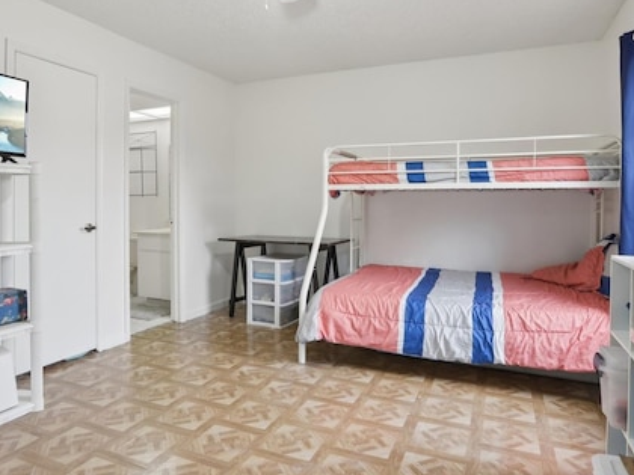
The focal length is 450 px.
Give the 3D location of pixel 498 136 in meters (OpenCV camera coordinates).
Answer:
(1.58, -0.89, 3.89)

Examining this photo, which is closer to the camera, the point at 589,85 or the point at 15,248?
the point at 15,248

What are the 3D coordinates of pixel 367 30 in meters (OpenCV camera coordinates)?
(0.38, -1.57, 3.29)

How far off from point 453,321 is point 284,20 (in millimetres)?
2331

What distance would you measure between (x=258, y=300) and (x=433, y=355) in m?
1.80

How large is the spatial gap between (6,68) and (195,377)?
221cm

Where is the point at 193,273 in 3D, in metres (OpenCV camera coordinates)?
(-1.18, 0.33, 4.25)

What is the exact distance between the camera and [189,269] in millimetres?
4193

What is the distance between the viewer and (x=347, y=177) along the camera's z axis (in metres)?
3.17

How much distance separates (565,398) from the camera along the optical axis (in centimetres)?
268

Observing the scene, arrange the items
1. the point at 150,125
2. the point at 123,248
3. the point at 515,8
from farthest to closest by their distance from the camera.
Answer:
1. the point at 150,125
2. the point at 123,248
3. the point at 515,8

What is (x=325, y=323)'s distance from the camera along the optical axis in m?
3.00

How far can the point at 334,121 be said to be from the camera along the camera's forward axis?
174 inches

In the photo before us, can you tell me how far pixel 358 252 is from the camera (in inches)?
171

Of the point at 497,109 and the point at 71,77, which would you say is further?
the point at 497,109

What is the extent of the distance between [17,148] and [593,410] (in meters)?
3.45

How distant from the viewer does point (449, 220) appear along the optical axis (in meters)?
3.99

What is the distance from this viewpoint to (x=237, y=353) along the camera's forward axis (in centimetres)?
332

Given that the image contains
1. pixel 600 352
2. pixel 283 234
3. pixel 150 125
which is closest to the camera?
pixel 600 352

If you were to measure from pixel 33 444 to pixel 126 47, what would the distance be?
2.75 meters

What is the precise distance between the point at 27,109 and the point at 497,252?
3.65m

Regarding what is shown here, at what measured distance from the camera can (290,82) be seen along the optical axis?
15.0 ft

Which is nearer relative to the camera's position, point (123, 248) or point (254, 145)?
point (123, 248)
